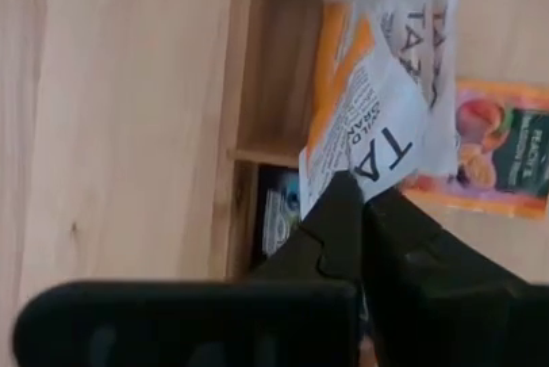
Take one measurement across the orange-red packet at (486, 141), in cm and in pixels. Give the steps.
Actual span ≈ 6.5 cm
Opposite edges: (472, 210), (498, 83)
Span in the image = √((498 - 472)² + (210 - 83)²) = 130 px
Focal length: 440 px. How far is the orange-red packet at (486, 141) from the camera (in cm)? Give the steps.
Depth = focal length · actual span / span in the image = 440 · 6.5 / 130 = 22.0 cm
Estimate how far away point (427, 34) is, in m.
0.14
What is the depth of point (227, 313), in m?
0.03
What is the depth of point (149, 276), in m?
0.25
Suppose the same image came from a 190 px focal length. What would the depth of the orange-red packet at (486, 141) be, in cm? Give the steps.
Depth = focal length · actual span / span in the image = 190 · 6.5 / 130 = 9.5 cm
